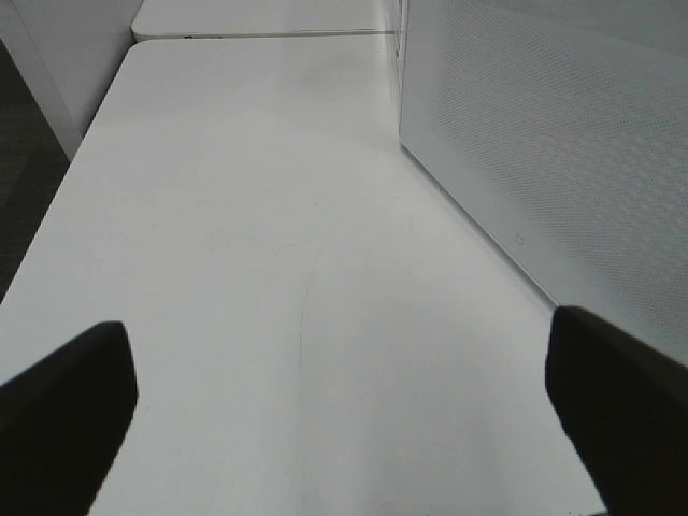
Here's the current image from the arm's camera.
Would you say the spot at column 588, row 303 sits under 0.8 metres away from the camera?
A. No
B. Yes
B
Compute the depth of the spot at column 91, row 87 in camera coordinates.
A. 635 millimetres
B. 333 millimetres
A
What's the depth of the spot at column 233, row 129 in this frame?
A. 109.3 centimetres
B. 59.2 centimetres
B
